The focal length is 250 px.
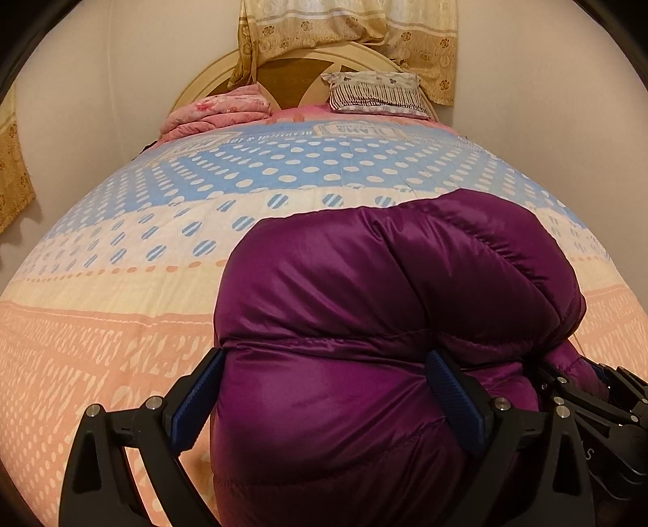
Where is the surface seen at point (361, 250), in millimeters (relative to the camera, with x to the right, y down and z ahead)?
(14, -12, 99)

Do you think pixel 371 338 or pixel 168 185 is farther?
pixel 168 185

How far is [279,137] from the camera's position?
25.53 inches

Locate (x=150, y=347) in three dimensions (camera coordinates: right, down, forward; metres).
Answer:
(-0.146, 0.056, 0.163)

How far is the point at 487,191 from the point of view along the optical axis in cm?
38.9

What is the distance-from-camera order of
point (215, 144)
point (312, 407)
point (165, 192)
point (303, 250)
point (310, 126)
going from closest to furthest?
point (312, 407) < point (303, 250) < point (165, 192) < point (215, 144) < point (310, 126)

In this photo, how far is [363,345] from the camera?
9.6 centimetres

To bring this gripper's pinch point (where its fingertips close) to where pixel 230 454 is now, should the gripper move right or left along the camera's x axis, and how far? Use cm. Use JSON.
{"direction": "left", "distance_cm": 3.7}

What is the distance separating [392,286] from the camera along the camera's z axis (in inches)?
3.82

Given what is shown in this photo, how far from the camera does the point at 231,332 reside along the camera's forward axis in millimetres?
100

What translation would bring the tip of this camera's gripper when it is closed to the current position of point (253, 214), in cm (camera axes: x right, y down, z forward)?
(-9.4, -11.9, 17.7)

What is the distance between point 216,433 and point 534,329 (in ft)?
0.508

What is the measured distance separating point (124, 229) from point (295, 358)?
405 millimetres

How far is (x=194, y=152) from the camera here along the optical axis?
0.636 metres

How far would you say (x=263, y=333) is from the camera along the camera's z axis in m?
0.097

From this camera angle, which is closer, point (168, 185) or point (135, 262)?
point (135, 262)

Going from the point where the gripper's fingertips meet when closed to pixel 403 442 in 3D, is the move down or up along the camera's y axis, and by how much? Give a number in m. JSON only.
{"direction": "down", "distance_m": 0.024}

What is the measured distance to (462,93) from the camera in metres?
1.187

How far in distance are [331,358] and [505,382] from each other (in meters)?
0.088

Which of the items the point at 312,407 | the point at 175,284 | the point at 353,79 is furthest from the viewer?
the point at 353,79

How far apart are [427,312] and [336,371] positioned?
0.044 m

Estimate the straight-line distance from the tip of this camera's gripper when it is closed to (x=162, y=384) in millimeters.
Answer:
126

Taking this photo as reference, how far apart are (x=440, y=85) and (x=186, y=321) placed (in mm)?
1864

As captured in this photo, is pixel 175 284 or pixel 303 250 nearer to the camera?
pixel 303 250

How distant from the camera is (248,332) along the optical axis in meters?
0.098

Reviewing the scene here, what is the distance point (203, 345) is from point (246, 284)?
0.321ft

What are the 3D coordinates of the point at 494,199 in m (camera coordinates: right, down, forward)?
(0.085, -0.040, 0.101)
